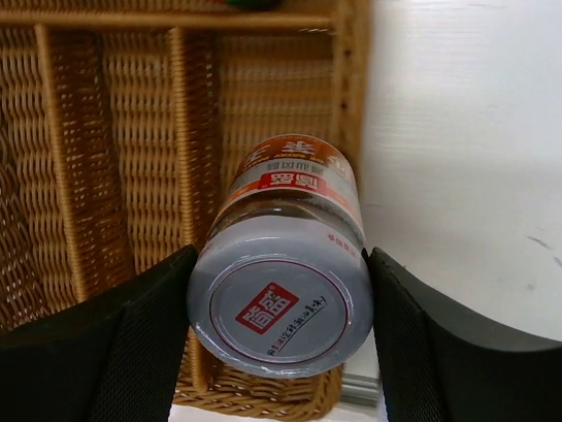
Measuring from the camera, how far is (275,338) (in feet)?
0.445

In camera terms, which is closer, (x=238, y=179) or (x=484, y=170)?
(x=238, y=179)

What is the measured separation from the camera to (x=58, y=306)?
14.91 inches

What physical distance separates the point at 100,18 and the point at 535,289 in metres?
0.330

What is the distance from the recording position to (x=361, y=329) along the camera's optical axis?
131 mm

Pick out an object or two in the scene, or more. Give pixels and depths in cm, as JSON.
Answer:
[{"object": "wicker tray", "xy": [73, 163], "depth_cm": 27.3}, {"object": "silver-lidded jar", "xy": [285, 302], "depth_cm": 12.8}]

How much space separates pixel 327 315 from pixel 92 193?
228 mm

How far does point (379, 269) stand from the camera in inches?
4.92

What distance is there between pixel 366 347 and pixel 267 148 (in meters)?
0.219

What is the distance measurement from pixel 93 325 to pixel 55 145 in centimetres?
21.7

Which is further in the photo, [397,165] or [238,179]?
[397,165]

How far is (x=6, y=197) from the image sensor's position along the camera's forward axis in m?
0.333

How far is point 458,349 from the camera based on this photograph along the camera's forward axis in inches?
2.54

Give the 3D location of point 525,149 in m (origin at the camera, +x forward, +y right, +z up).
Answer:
(0.250, 0.157, 0.040)

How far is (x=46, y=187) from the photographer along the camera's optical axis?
338 mm

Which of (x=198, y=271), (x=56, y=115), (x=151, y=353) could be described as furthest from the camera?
(x=56, y=115)

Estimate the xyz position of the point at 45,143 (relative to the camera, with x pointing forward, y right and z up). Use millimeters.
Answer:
(325, -185, 53)

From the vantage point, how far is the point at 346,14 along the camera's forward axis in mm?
194
